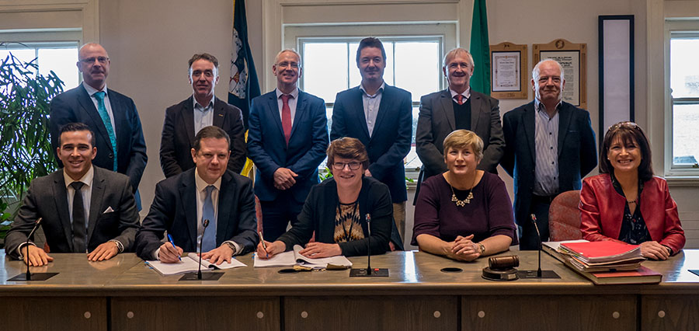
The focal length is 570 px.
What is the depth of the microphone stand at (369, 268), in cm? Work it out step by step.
Edge pixels: (368, 214), (368, 276)
True size ≈ 22.6 cm
Size in pixels = 276 - 214 = 62 px
Depth = focal length · true size / size in pixels = 570 · 22.6 / 62 = 207.8 cm
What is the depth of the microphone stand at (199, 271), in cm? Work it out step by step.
Edge pixels: (206, 219), (181, 280)
True size ≈ 23.7 cm
Size in pixels = √((206 - 181)² + (280 - 219)²) = 66 px
Depth = focal length · true size / size in pixels = 570 · 23.7 / 66 = 204.7 cm
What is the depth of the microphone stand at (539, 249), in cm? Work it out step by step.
Edge pixels: (531, 213), (557, 278)
True size ≈ 24.6 cm
Size in pixels = √((557 - 531)² + (278 - 213)²) = 70 px
Depth = focal length · true size / size in pixels = 570 · 24.6 / 70 = 200.3 cm
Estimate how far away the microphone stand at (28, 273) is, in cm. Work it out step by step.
Edge pixels: (40, 218), (11, 281)
True size ≈ 24.6 cm
Size in pixels = √((40 - 11)² + (281 - 218)²) = 69 px
Depth = focal length · true size / size in pixels = 570 · 24.6 / 69 = 203.2 cm
